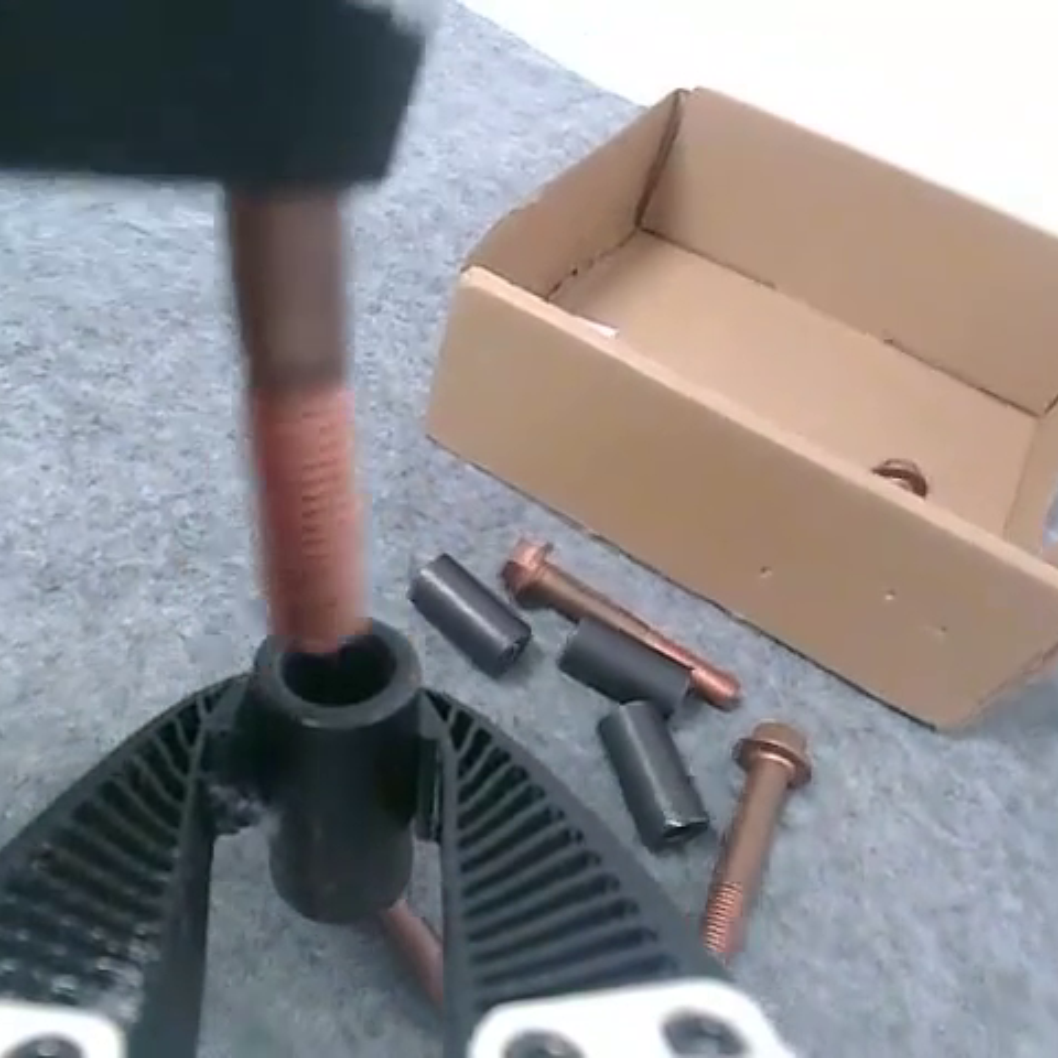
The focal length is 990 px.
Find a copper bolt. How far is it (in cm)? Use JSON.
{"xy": [772, 754], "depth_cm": 26.5}
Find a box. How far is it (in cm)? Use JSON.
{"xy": [737, 314], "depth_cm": 41.1}
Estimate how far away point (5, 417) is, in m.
0.315
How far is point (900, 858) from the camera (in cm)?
26.7
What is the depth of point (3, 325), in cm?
34.2
